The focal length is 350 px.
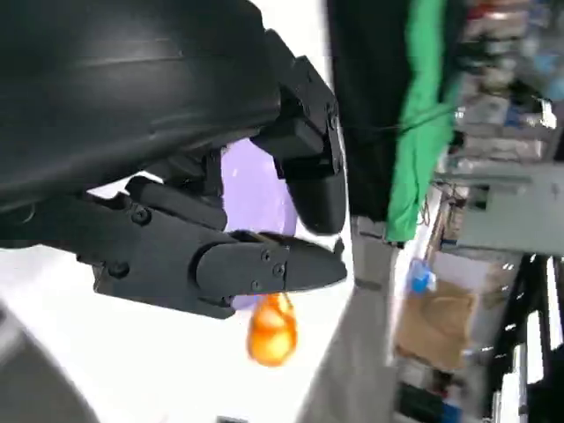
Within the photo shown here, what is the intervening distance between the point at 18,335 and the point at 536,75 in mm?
1377

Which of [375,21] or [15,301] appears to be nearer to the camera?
[15,301]

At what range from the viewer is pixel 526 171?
4.257 feet

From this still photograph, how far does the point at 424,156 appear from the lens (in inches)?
37.33

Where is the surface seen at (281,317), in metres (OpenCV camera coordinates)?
(-0.007, 0.138, 0.456)

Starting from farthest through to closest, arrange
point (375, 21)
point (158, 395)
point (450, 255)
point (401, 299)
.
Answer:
point (450, 255), point (401, 299), point (375, 21), point (158, 395)

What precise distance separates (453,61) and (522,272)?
5.367 m

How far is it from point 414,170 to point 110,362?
2.545ft

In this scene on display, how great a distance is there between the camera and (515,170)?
132.3cm

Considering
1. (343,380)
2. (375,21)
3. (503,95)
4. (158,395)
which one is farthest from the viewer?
(503,95)

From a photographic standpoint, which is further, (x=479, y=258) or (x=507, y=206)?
(x=479, y=258)

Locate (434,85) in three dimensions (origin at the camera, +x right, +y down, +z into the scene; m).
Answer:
(0.371, -0.324, 0.869)

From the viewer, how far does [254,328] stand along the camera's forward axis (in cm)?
44.5

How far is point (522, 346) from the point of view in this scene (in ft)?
15.912

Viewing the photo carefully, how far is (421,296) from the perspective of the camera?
1.288 m

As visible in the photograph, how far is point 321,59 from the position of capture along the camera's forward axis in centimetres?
51.1

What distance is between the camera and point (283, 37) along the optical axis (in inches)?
16.19

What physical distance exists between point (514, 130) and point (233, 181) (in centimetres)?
767.2

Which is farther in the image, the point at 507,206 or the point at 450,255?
the point at 450,255

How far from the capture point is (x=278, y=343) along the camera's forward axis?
0.443 m

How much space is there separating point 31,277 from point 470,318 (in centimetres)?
130.3

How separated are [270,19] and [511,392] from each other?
5.962 m

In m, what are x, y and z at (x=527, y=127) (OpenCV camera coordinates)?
(4.484, -1.602, 6.394)
